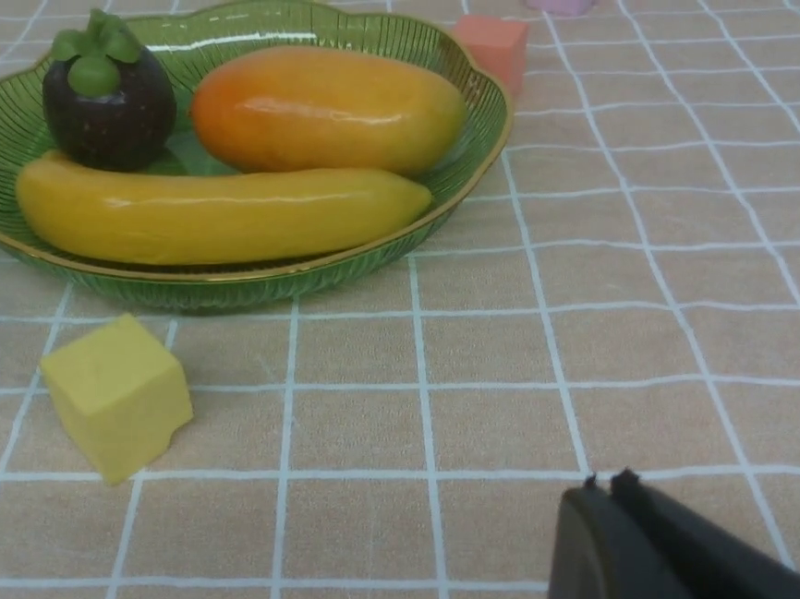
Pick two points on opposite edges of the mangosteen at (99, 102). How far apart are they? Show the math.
Physical size ≈ 6.1 cm
Endpoints: (54, 139), (155, 58)
Apparent size = √((155 - 54)² + (139 - 58)²) = 129 px
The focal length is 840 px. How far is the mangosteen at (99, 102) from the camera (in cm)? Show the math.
Depth = focal length × physical size / apparent size = 840 × 6.1 / 129 = 39.7 cm
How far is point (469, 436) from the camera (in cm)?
28.1
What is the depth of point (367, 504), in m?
0.264
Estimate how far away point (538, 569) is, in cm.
24.3
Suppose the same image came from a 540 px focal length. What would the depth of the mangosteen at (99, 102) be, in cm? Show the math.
Depth = focal length × physical size / apparent size = 540 × 6.1 / 129 = 25.5 cm
